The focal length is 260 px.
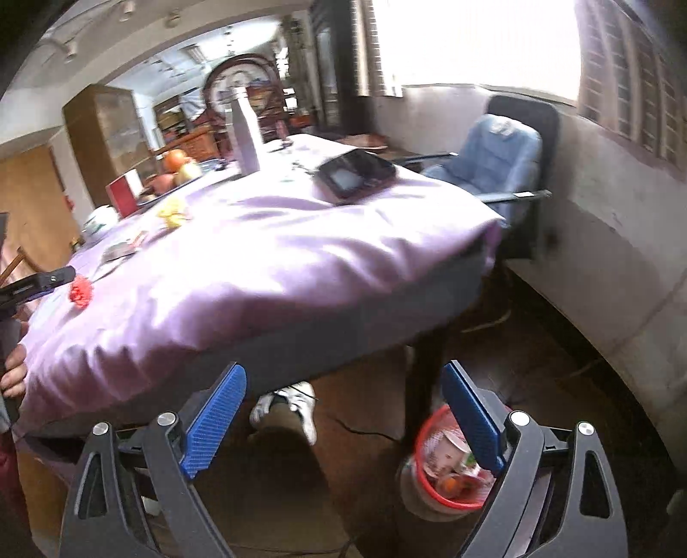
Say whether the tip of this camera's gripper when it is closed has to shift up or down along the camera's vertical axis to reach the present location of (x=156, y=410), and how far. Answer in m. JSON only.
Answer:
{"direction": "down", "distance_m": 0.073}

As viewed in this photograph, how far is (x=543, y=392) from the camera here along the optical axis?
68.2cm

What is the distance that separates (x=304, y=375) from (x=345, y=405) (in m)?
0.66

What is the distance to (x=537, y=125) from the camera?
0.47 m

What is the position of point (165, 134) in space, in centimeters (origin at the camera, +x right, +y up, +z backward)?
(-310.8, 269.7, -315.5)

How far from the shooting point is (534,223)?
0.62 m

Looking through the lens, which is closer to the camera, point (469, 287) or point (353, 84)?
point (469, 287)

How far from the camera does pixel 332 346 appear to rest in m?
0.22

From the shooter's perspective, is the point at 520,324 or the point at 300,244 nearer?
the point at 300,244

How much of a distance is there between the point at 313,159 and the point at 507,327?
92.2 centimetres

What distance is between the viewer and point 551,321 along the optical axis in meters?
0.82

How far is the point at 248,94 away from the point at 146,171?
2836 mm

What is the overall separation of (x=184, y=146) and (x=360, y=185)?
1.31 m

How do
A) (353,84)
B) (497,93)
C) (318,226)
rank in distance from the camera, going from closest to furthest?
(318,226) → (497,93) → (353,84)

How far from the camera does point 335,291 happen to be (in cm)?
17.4

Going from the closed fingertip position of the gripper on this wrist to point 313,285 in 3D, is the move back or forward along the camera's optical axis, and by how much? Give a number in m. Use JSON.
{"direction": "forward", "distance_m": 0.043}

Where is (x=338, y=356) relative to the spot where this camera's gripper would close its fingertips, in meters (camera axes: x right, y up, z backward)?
(-0.008, -0.021, -0.099)

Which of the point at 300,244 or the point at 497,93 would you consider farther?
the point at 497,93

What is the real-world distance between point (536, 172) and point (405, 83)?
3.011 ft

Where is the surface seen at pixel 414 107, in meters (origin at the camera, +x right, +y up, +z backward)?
(0.352, 0.943, -1.091)

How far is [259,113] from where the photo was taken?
0.58 meters

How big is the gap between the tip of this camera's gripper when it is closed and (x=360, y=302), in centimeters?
6.1

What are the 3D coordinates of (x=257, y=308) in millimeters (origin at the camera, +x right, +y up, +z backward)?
(-59, -11, -169)

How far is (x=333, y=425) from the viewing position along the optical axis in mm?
766

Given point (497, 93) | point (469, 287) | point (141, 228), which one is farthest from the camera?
point (497, 93)

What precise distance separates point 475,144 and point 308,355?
3.016 feet

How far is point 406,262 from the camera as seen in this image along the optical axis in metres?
0.18
